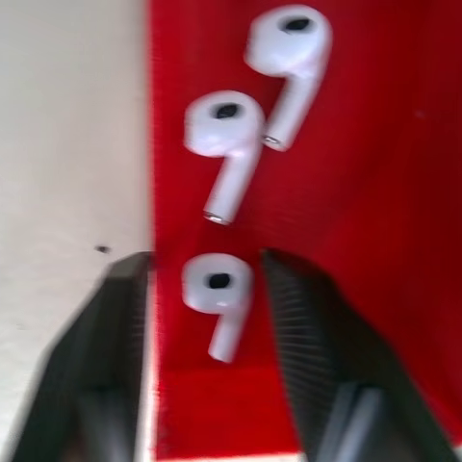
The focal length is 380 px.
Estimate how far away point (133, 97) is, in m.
0.101
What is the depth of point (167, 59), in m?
0.097
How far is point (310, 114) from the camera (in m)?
0.101
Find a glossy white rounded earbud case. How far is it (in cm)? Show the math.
Pixel: (224, 120)
Edges: (220, 222), (225, 91)
Size in the image = √((225 − 220)² + (222 − 91)²) = 131 px
Real size ≈ 3.3 cm
Depth = focal length × real size ÷ size in the image = 380 × 3.3 ÷ 131 = 9.6 cm
